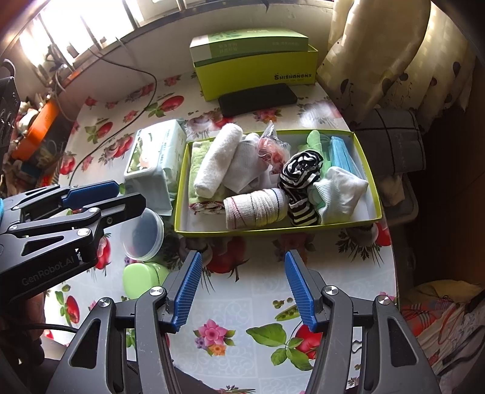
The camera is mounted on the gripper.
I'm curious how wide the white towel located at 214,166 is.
3.2 centimetres.
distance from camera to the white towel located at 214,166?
21.9 centimetres.
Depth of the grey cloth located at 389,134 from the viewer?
44.1 centimetres.
